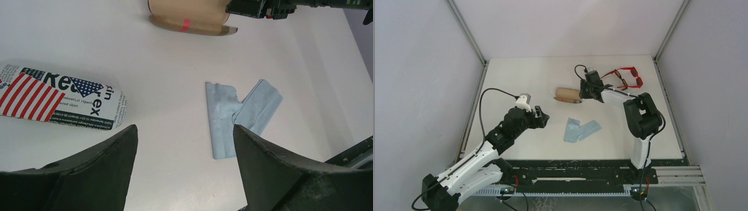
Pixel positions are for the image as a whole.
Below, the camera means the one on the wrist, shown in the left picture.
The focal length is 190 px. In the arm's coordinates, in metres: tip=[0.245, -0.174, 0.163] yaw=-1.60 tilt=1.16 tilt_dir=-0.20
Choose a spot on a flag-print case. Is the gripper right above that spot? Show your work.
Flag-print case: at (57, 103)
Going straight down, the gripper lands at: (149, 141)
Error right in the picture ≈ -0.118 m
Error up in the picture ≈ 0.040 m
Picture right, in the arm's axes = (cos(yaw), sin(yaw)) = (cos(-1.60), sin(-1.60)) = (-0.029, -1.000)
Picture up, in the arm's axes = (-sin(yaw), cos(yaw)) = (1.000, -0.029)
Move = error right × picture right + error up × picture up = -0.118 × (-0.029, -1.000) + 0.040 × (1.000, -0.029) = (0.043, 0.117) m
Target = tip + move = (0.245, -0.174) + (0.043, 0.117) = (0.288, -0.057) m
Length of the move = √(0.043² + 0.117²) = 0.125 m
Lined up (within 0.02 m)? 0.125 ≥ 0.02, so no
